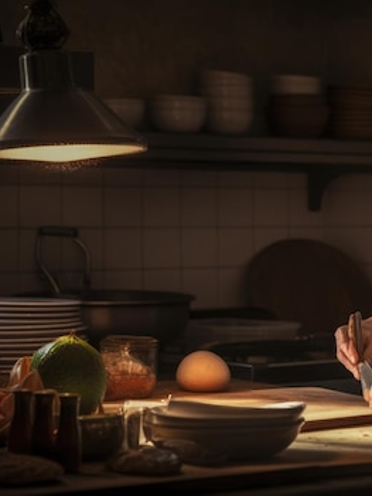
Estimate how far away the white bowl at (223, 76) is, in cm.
522.7
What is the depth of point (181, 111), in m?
5.031
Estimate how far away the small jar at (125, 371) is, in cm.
321.1
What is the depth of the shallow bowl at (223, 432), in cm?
236.9
